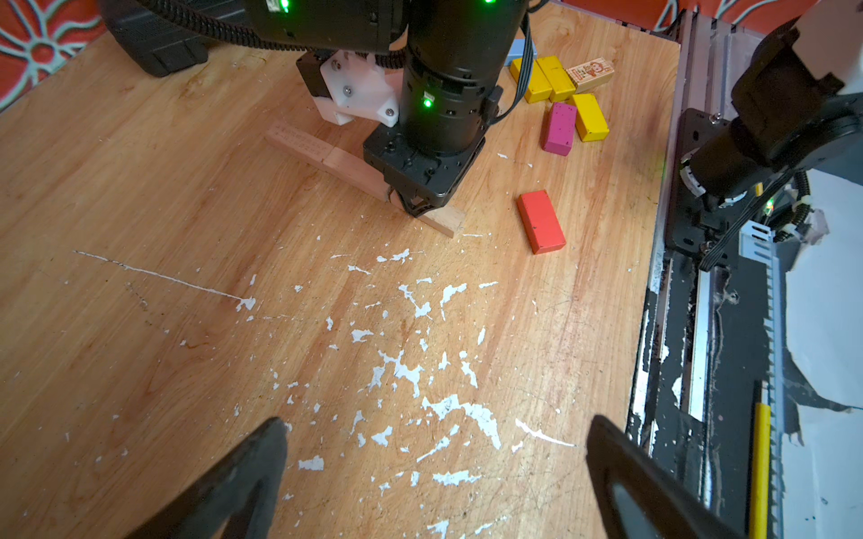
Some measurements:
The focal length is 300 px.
* **lateral correction for the red block near <544, 231>:** right
* **delta to the plain block near <558, 133> (gripper frame):** right by 141 mm / up by 52 mm / forward by 312 mm
* **fingers to the red block near <544, 231> forward along the tool axis:** 222 mm
